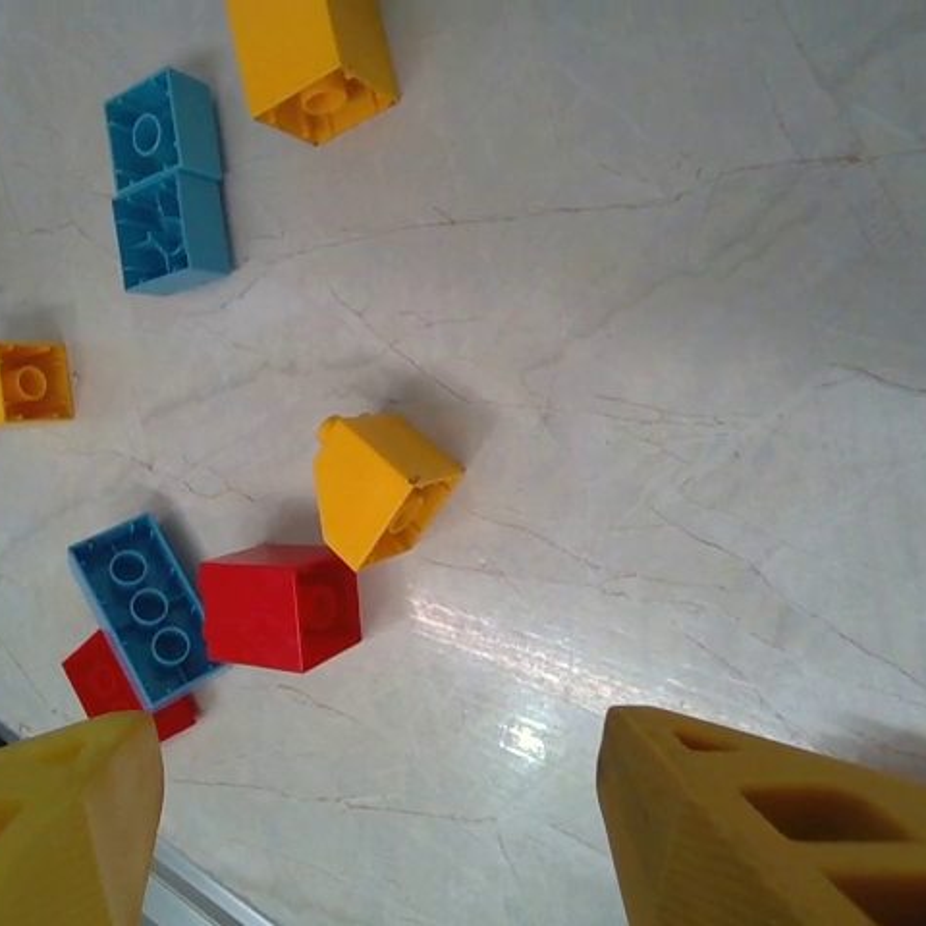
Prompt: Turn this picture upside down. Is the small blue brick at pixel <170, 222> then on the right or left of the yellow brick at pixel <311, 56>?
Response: right

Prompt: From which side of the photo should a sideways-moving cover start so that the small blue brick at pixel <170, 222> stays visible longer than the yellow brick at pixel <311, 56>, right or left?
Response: right

